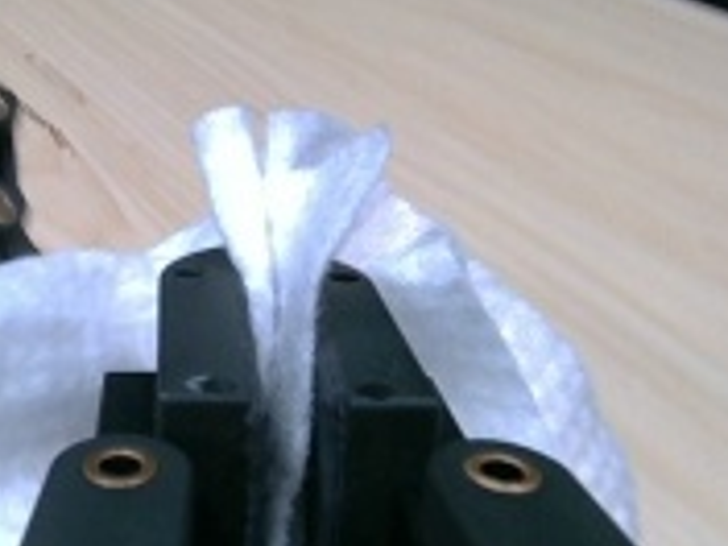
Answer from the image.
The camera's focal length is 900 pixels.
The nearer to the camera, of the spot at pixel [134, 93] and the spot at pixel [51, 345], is the spot at pixel [51, 345].
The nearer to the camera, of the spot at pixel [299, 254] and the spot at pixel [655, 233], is the spot at pixel [299, 254].
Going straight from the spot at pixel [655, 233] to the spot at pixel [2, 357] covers thirty centimetres.
